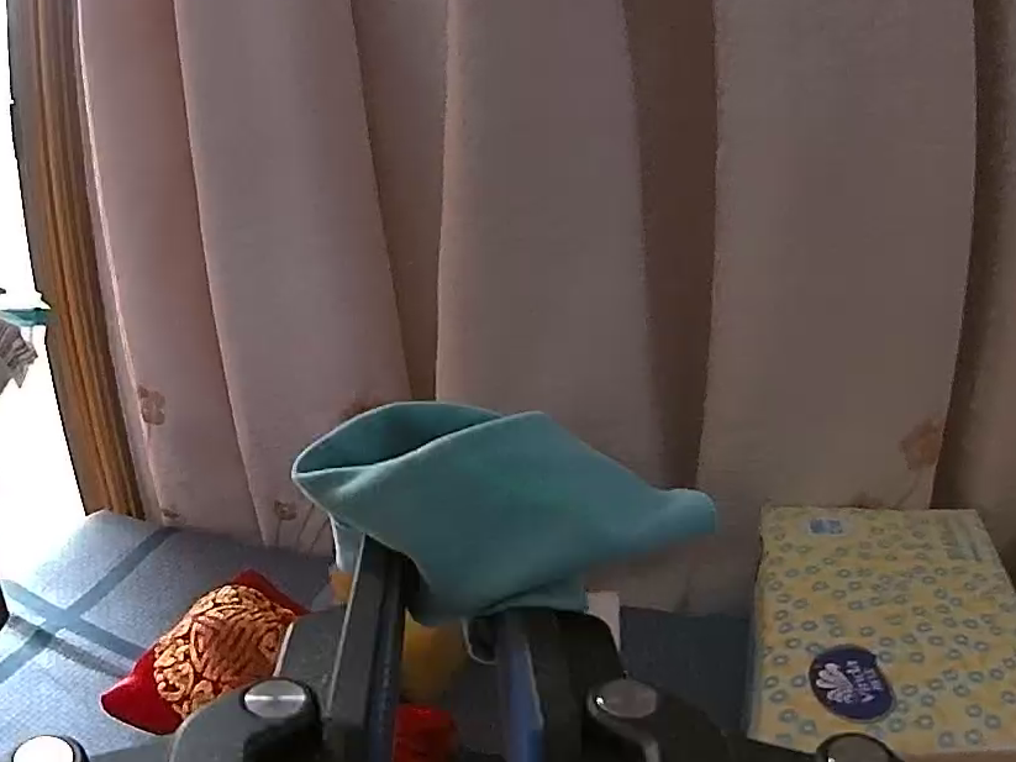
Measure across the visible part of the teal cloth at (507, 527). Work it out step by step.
Physical span ≈ 2.7 cm
Endpoints: (496, 413), (515, 605)
Apparent span = √((515 − 496)² + (605 − 413)²) = 193 px
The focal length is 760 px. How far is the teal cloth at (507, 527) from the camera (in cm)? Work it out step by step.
Distance = focal length × physical span ÷ apparent span = 760 × 2.7 ÷ 193 = 10.6 cm
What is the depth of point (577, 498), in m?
0.10
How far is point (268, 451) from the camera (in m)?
0.32
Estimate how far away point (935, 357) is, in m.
0.22
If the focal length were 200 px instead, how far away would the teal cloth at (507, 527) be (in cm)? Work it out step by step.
Distance = focal length × physical span ÷ apparent span = 200 × 2.7 ÷ 193 = 2.8 cm
